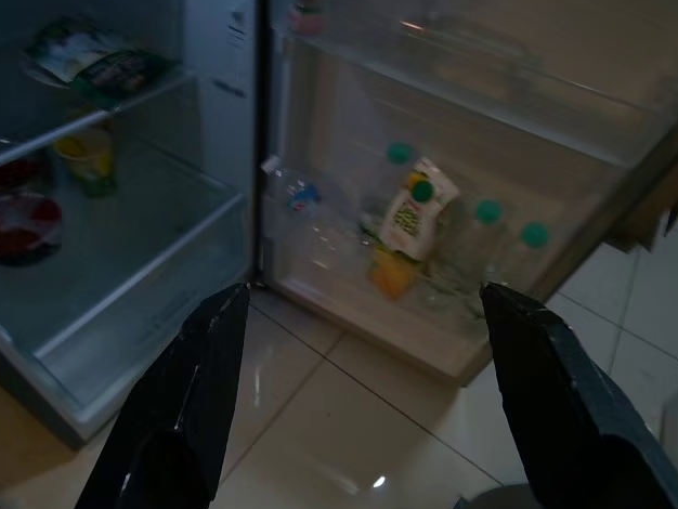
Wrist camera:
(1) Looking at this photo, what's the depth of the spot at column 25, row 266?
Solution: The depth is 0.639 metres.
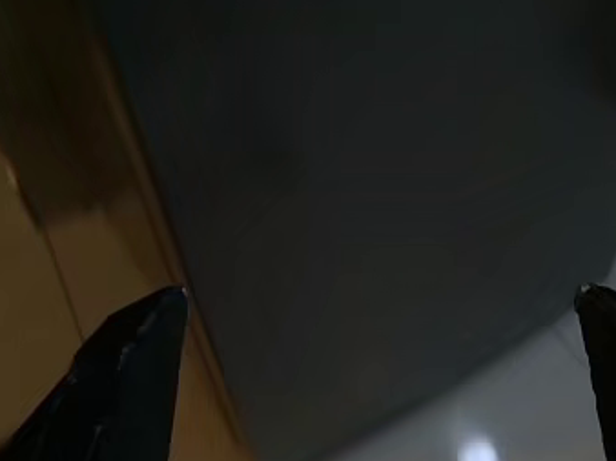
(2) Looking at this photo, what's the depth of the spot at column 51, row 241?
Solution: The depth is 1.070 metres.
